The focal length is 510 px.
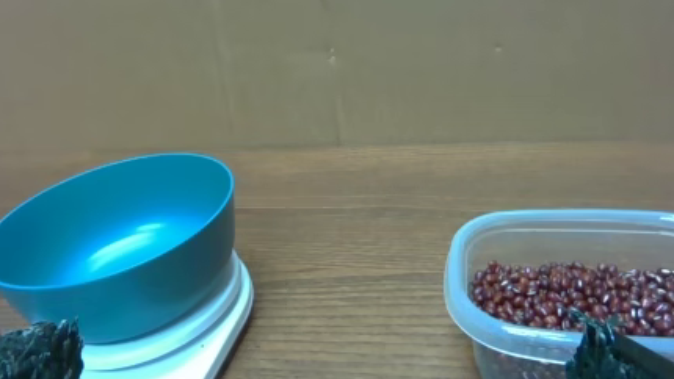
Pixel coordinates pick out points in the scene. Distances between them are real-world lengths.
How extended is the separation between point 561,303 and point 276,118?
0.451m

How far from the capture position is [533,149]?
1.898 ft

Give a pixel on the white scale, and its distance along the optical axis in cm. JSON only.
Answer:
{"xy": [173, 356], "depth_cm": 32.6}

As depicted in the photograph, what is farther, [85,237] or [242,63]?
[242,63]

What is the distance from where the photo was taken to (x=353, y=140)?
25.64 inches

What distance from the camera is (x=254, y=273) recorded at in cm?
43.6

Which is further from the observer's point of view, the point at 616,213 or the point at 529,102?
the point at 529,102

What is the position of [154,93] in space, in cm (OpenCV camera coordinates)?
(-25.0, -13.2, 68.6)

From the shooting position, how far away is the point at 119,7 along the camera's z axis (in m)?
0.635

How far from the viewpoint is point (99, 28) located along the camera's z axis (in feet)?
2.155

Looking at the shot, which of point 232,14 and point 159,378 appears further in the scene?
point 232,14

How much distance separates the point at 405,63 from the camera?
588 mm

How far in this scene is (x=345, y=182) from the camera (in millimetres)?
564

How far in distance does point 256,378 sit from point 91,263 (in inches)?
6.56

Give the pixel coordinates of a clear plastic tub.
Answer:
(619, 307)

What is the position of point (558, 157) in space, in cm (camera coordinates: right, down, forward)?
(24.2, -3.5, 55.5)

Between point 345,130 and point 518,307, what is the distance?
392mm

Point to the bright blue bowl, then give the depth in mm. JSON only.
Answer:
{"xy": [113, 243], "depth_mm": 413}

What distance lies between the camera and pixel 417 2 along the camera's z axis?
0.552 metres

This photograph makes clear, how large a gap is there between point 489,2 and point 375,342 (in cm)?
38.1
